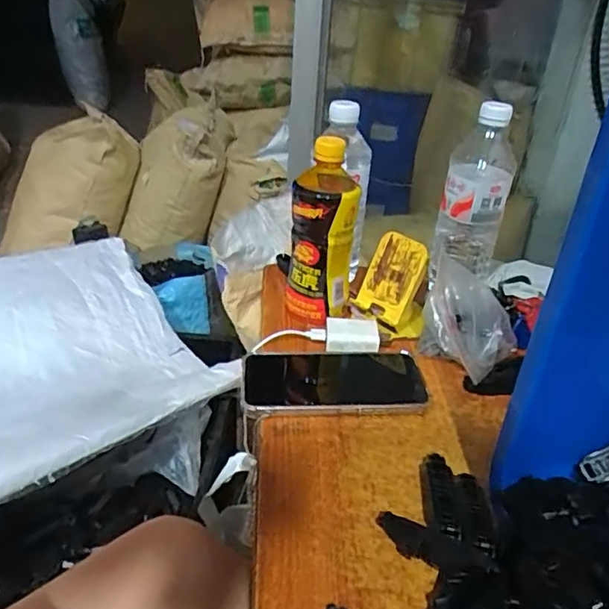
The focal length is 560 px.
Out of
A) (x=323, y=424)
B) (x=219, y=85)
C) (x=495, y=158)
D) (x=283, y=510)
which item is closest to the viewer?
(x=283, y=510)

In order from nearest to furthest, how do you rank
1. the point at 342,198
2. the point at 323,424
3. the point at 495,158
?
the point at 323,424 < the point at 342,198 < the point at 495,158

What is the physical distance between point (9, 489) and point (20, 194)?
972mm

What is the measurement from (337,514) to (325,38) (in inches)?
41.96

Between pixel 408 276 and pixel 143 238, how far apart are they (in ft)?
3.452

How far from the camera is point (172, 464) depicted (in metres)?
0.822

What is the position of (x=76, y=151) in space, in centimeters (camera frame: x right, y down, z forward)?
(-53.9, -36.2, 131.7)

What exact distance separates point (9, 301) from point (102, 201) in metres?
0.576

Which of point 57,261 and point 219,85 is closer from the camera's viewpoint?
point 57,261

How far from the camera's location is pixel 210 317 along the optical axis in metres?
1.135

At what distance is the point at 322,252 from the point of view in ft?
1.851

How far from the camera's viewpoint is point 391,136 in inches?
72.93

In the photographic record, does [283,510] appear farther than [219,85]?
No

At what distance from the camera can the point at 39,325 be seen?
86.1 centimetres

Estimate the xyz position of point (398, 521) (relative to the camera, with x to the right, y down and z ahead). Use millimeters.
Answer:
(64, 146, 378)

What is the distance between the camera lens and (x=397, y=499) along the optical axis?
419mm

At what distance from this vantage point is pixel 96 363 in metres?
0.864

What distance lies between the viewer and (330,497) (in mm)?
413

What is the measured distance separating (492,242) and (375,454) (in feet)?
0.983

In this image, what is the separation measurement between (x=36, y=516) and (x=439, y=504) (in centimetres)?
61.3

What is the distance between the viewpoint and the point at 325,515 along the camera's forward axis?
0.399 metres

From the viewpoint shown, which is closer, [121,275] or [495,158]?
[495,158]

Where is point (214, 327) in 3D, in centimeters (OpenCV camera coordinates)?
(-18.6, 4.7, 116.0)
